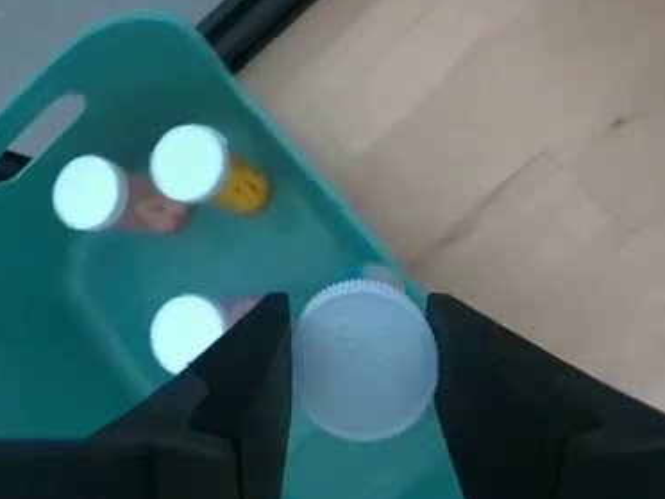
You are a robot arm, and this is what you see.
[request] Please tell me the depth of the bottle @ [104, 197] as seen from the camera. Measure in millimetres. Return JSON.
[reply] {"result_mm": 197}
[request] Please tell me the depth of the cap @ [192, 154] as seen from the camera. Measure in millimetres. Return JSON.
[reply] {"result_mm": 191}
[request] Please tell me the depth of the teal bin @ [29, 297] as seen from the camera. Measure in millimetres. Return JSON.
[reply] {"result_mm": 245}
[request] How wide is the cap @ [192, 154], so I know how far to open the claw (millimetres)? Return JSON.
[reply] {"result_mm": 26}
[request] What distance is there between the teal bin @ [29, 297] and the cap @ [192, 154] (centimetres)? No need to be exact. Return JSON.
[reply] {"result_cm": 11}
